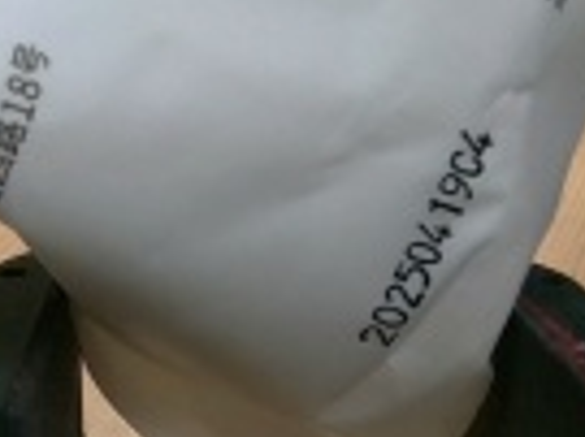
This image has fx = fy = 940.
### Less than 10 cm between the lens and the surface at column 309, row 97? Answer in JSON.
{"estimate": true}

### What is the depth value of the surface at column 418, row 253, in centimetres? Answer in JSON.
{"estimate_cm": 7.3}

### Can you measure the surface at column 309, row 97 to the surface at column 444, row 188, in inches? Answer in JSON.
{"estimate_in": 0.5}

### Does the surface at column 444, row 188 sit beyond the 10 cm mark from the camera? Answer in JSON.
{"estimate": false}

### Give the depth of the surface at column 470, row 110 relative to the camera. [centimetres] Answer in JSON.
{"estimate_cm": 7.1}

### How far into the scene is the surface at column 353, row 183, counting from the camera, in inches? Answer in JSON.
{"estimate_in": 2.7}

